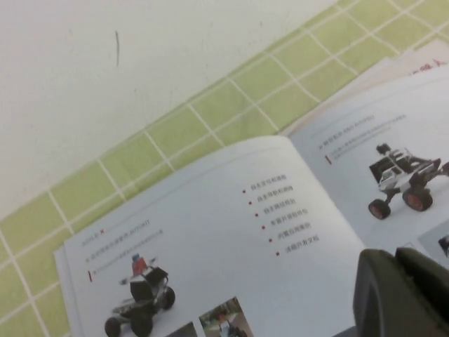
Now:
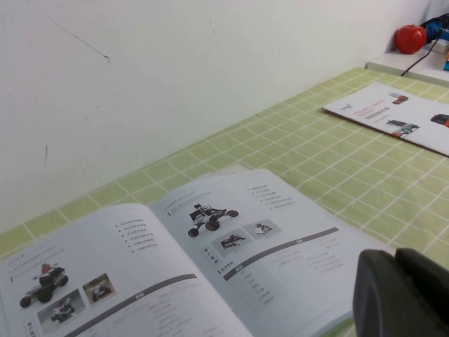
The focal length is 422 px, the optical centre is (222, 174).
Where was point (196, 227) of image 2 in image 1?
[384, 199]
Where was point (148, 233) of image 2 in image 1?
[299, 210]
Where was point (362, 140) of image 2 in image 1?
out of view
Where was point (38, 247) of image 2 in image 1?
[123, 219]
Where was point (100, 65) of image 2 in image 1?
out of view
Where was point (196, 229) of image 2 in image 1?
[386, 204]
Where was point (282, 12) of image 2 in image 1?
out of view
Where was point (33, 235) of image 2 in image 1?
[116, 185]
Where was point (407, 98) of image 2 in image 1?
out of view
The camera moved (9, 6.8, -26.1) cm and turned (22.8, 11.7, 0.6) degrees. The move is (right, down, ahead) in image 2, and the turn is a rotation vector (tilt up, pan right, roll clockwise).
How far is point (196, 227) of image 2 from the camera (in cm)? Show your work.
In image 1: (384, 199)
Lens distortion: small
With the camera's turn undone = (384, 199) rotated by (-22.8, -11.7, -0.6) degrees = (303, 374)
Disparity in y = 374 - 227 = 147 px
Pixels from centre = 374 - 174 = 200 px
Depth = (focal length · move down - pixels from centre · move ahead) / disparity = (422 · 6.8 - 200 · (-26.1)) / 147 = (2869.6 - (-5220)) / 147 = 8089.6 / 147 = 55.0 cm
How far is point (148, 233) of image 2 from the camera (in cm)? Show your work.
In image 1: (299, 210)
Lens distortion: small
With the camera's turn undone = (299, 210) rotated by (-22.8, -11.7, -0.6) degrees = (216, 393)
Disparity in y = 393 - 233 = 160 px
Pixels from centre = 393 - 174 = 219 px
Depth = (focal length · move down - pixels from centre · move ahead) / disparity = (422 · 6.8 - 219 · (-26.1)) / 160 = (2869.6 - (-5715.9)) / 160 = 8585.5 / 160 = 53.7 cm
